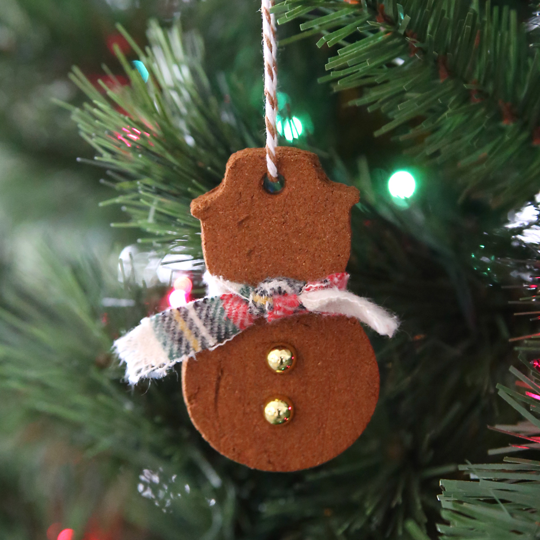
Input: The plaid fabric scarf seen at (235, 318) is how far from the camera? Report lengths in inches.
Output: 7.5
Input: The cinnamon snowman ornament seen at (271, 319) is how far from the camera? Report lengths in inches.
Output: 7.5
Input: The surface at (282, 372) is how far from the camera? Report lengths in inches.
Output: 7.6
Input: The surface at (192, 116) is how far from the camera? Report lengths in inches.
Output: 8.4
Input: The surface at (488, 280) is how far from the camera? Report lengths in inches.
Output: 8.6
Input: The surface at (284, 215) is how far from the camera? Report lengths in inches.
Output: 7.5
